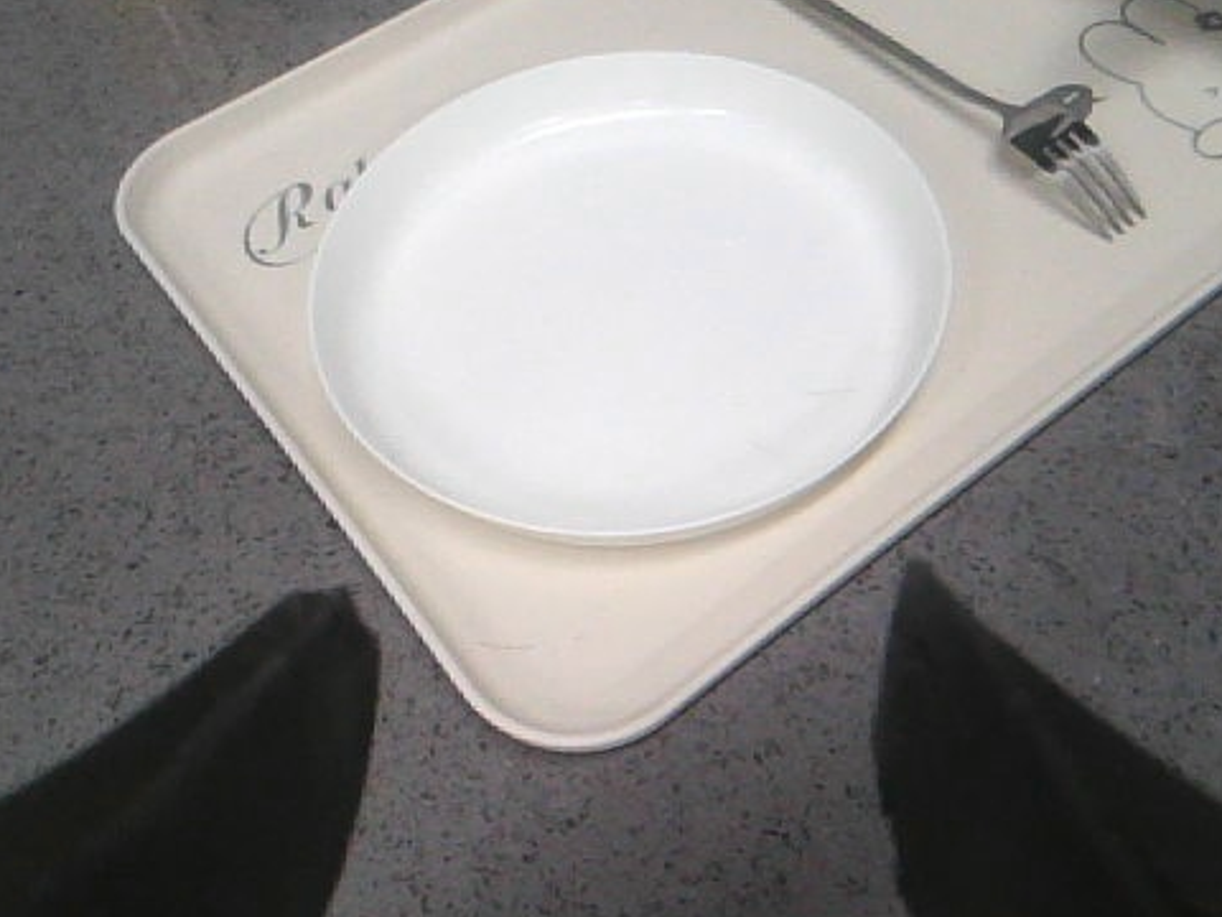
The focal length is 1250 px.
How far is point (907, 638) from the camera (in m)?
0.115
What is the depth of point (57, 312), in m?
0.398
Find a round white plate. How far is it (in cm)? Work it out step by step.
Pixel: (632, 289)
Opposite edges: (311, 298), (948, 298)
Size in pixels = 948 - 311 = 637 px
True size ~ 18.3 cm
Depth = focal length * true size / size in pixels = 1250 * 18.3 / 637 = 35.9 cm
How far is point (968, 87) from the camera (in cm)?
41.6
